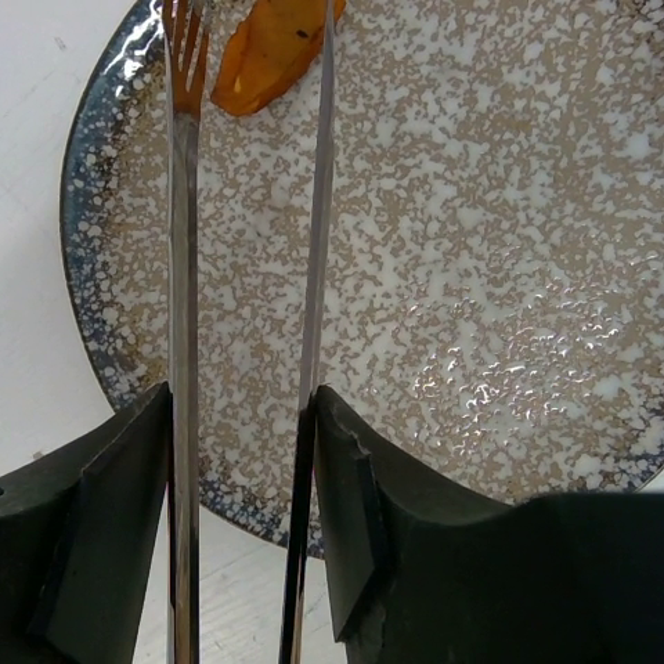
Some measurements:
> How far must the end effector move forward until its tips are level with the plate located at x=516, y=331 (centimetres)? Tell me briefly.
Approximately 5.6 cm.
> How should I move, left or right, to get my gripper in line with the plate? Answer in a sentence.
It's right for the plate.
